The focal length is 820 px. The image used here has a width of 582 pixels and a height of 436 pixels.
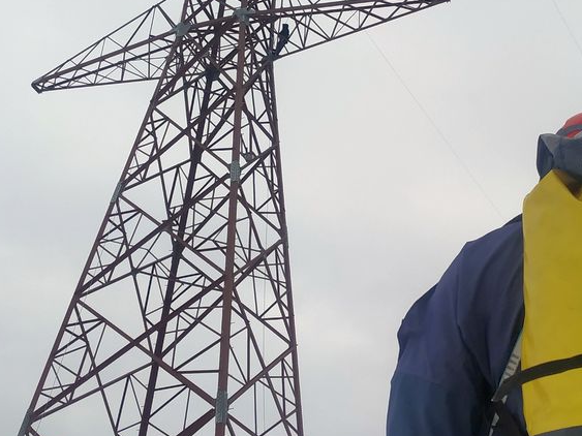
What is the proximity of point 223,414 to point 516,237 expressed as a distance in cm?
757

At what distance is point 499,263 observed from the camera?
193 cm

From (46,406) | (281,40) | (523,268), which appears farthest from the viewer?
(281,40)

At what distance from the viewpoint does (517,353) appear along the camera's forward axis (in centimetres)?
184

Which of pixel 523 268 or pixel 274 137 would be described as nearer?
pixel 523 268

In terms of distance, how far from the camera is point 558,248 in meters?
1.72

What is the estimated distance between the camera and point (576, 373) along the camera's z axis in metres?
1.61

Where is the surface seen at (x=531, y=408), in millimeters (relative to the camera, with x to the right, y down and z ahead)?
(476, 373, 1669)

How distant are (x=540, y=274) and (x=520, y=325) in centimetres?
18

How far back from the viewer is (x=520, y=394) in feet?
5.92

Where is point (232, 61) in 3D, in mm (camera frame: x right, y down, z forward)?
(-872, -2314, 11949)

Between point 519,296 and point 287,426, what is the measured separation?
8632 millimetres

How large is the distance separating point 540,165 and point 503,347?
18.5 inches

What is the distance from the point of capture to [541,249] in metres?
1.75

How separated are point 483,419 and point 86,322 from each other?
8851 millimetres

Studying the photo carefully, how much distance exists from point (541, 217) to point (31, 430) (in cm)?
902

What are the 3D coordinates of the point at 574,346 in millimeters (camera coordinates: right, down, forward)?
(554, 248, 1637)

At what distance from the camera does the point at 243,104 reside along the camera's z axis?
1105 cm

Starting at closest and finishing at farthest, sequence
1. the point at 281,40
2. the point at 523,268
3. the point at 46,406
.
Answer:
the point at 523,268, the point at 46,406, the point at 281,40

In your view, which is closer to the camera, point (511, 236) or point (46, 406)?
point (511, 236)

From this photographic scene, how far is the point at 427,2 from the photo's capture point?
1118 centimetres

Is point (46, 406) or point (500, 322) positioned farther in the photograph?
point (46, 406)

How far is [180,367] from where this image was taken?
35.2 feet
